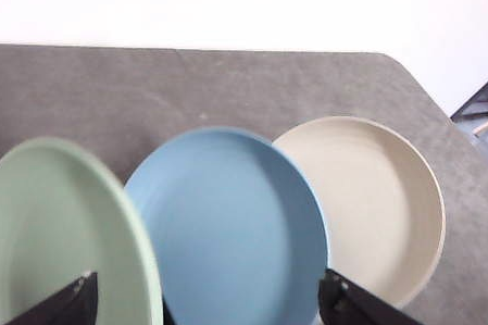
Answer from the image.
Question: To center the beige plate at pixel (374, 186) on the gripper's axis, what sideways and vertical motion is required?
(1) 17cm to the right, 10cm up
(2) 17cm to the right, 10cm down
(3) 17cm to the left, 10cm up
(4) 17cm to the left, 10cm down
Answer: (2) 17cm to the right, 10cm down

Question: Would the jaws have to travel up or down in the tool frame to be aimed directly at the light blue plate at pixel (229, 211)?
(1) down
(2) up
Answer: (1) down

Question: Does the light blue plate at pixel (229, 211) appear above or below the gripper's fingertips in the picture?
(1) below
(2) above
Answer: (2) above

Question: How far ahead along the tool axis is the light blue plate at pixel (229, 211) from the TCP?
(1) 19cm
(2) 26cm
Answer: (2) 26cm

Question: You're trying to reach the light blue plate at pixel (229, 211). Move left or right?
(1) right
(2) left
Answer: (1) right

